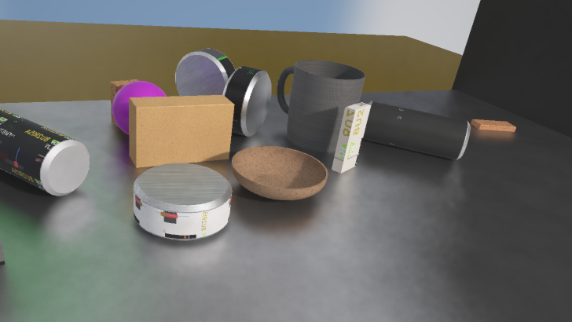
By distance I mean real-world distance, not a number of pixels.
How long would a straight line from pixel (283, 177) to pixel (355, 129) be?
~100 millimeters
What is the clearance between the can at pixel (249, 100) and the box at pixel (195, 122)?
~24 millimeters
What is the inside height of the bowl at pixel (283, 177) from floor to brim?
~23 millimeters
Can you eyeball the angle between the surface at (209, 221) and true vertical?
~0°
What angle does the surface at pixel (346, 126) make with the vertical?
~1°
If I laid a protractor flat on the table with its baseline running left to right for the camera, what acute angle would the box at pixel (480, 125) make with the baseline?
~12°
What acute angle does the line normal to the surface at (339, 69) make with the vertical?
~90°
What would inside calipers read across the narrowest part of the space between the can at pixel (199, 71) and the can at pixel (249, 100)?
~22 millimeters
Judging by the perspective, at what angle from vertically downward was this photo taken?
~66°
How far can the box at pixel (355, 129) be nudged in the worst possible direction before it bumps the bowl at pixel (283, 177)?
~40 millimeters
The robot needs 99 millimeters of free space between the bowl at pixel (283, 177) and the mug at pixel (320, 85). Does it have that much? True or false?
false
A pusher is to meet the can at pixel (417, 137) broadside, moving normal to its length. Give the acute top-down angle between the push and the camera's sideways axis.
~80°
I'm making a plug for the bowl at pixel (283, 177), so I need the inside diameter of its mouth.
~96 millimeters
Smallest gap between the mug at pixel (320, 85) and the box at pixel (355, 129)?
~27 millimeters
